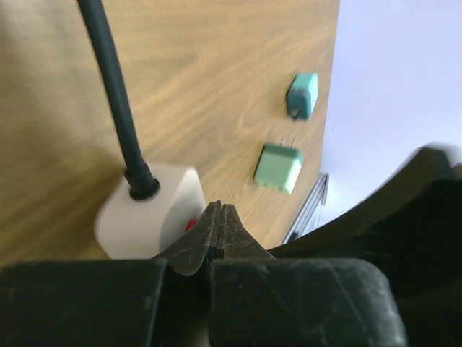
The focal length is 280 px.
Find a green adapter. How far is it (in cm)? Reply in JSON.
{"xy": [279, 164], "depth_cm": 29.6}
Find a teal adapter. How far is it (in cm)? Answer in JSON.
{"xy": [302, 93], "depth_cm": 33.0}
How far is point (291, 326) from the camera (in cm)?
3.0
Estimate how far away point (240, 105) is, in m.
0.24
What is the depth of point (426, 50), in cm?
48.1
